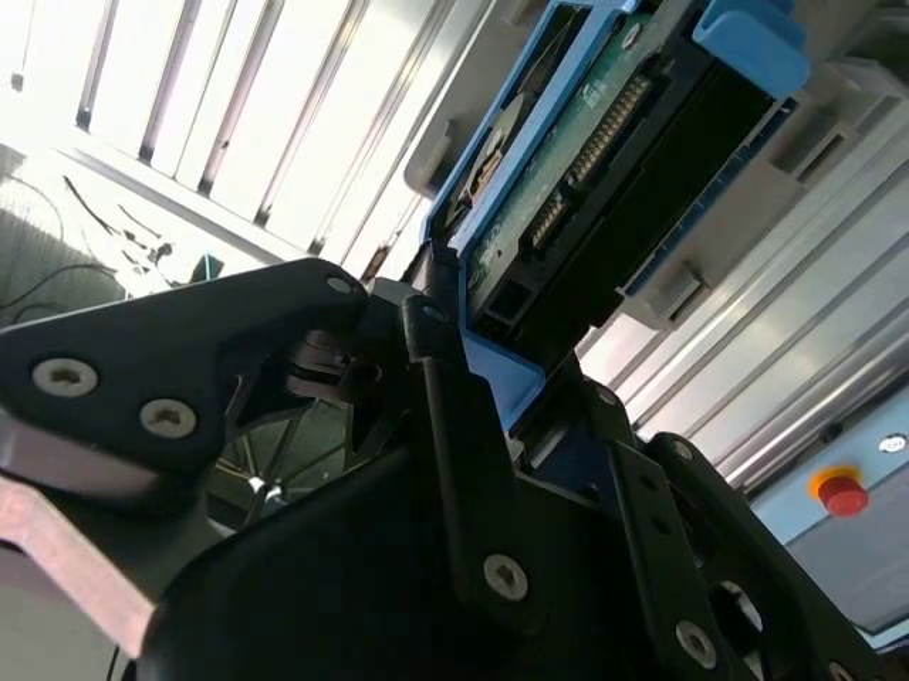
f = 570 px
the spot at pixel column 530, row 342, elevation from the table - 0.242 metres
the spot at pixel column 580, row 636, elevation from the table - 0.314 metres
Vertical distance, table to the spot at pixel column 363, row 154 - 0.000 metres
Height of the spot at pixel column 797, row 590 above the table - 0.294 metres
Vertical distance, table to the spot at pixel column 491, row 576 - 0.313 metres
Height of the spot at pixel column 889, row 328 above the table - 0.000 metres
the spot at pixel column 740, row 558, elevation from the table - 0.287 metres
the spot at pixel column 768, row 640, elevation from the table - 0.300 metres
